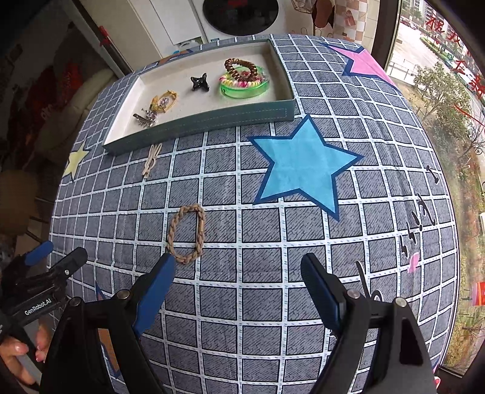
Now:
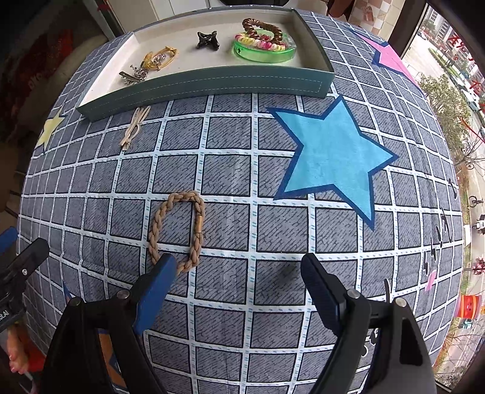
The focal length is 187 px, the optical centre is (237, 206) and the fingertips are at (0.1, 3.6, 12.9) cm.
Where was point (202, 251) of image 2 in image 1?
[204, 245]
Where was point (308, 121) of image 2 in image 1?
[278, 142]
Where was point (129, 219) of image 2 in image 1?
[152, 227]
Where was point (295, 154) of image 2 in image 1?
[268, 170]
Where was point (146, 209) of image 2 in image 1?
[164, 219]
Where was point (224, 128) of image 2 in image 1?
[216, 157]
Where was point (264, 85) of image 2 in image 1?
[244, 119]
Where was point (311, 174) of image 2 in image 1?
[281, 183]
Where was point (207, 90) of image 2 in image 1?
[202, 129]
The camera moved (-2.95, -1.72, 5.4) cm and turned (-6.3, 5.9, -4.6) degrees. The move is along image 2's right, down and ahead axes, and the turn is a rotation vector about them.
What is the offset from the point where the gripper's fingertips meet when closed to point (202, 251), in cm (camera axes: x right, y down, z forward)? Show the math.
Same point in image 1: (204, 245)
Lens distortion: small
Without the rotation = (204, 245) rotated by (6.3, -5.9, 4.6) degrees = (182, 221)
Parallax in y = 221 - 251 = -30 px
Pixels from centre = 221 - 206 = 15 px
Depth = (focal length * move down - pixels from centre * move ahead) / parallax = (187 * (-1.72) - 15 * 5.4) / (-30) = (-321.64 - 81) / (-30) = -402.64 / (-30) = 13.4 cm
Right of the camera = (x - centre x) * depth / focal length = (202 - 237) * 13.4 / 187 = -2.5 cm
Down from the camera = (y - centre y) * depth / focal length = (251 - 206) * 13.4 / 187 = 3.2 cm
Offset = (right, down, depth) - fingertips = (-2.5, 3.2, 13.4) - (0.1, 3.6, 12.9) = (-2.6, -0.4, 0.5) cm
Between the fingers? maybe
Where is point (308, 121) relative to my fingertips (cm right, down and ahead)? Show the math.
Same point in image 1: (278, 142)
Lens distortion: too large to triangulate
Depth: about 14.7 cm
Right of the camera: about 6.4 cm
Down from the camera: about -7.7 cm
Offset = (right, down, depth) - fingertips = (6.4, -7.7, 14.7) - (0.1, 3.6, 12.9) = (6.3, -11.3, 1.8) cm
Between the fingers? no
